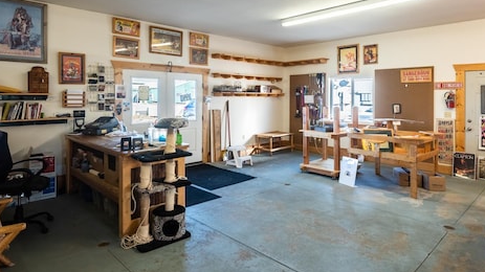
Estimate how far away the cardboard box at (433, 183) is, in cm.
480.1
